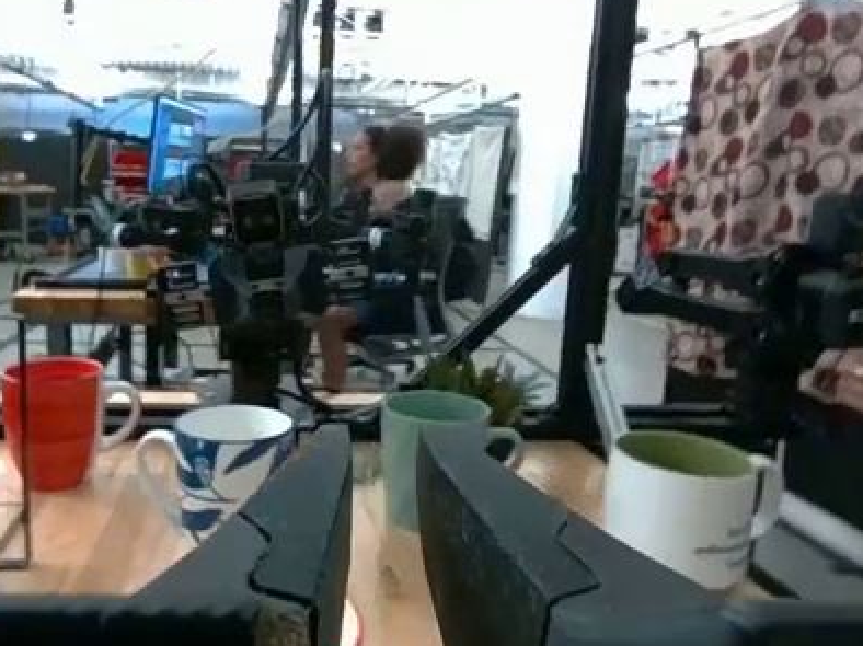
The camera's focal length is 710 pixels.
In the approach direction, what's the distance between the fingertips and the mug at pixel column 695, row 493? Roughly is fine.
0.31 m.
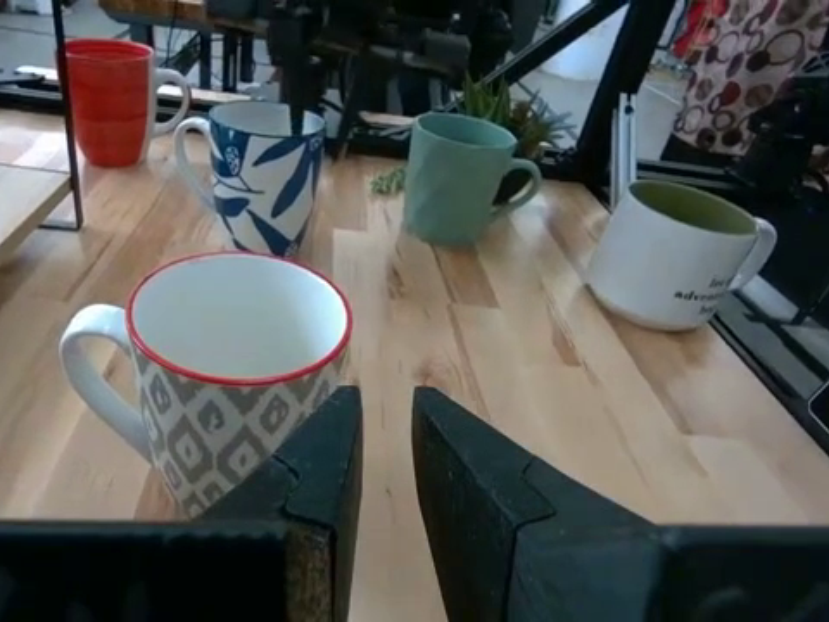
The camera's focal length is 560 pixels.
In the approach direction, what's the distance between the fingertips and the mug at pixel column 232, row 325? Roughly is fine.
0.13 m.
